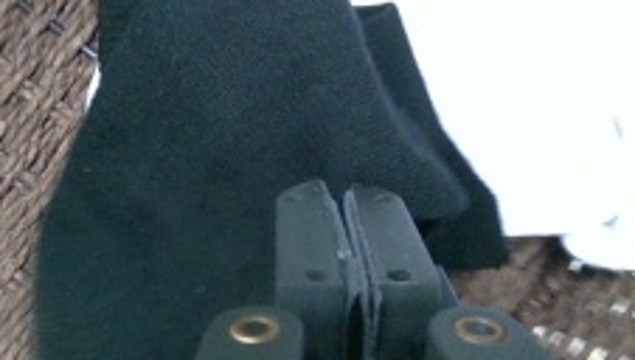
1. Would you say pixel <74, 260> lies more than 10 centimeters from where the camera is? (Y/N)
Y
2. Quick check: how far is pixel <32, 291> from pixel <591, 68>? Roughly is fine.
19 centimeters
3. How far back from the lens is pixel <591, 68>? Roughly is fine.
20 centimeters
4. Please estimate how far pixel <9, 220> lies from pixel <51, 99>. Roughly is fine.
4 centimeters
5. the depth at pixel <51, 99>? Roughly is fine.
19 centimeters
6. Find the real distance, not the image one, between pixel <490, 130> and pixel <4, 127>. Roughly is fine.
16 centimeters
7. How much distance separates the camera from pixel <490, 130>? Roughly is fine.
20 centimeters
